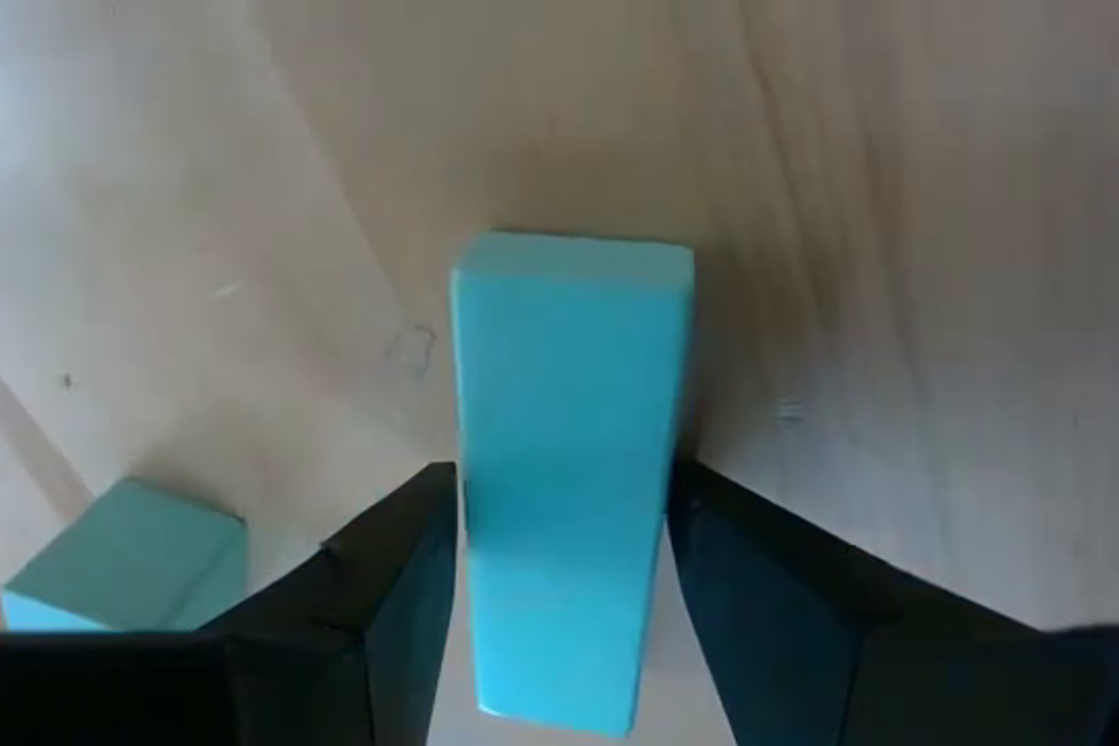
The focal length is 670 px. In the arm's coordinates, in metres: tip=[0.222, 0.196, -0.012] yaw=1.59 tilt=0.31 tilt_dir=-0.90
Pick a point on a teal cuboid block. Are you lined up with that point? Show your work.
Teal cuboid block: at (141, 570)
Going straight down, the gripper lands at: (574, 496)
Error right in the picture ~ -0.073 m
Error up in the picture ~ -0.017 m
Picture right, in the arm's axes = (cos(yaw), sin(yaw)) = (cos(1.59), sin(1.59)) = (-0.019, 1.000)
Picture up, in the arm's axes = (-sin(yaw), cos(yaw)) = (-1.000, -0.019)
Move = error right * picture right + error up * picture up = -0.073 * (-0.019, 1.000) + (-0.017) * (-1.000, -0.019) = (0.018, -0.073) m
New position = tip + move = (0.222, 0.196) + (0.018, -0.073) = (0.240, 0.123) m
Distance to move = sqrt(0.018**2 + (-0.073)**2) = 0.075 m
Lined up (within 0.02 m)? 0.075 >= 0.02, so no
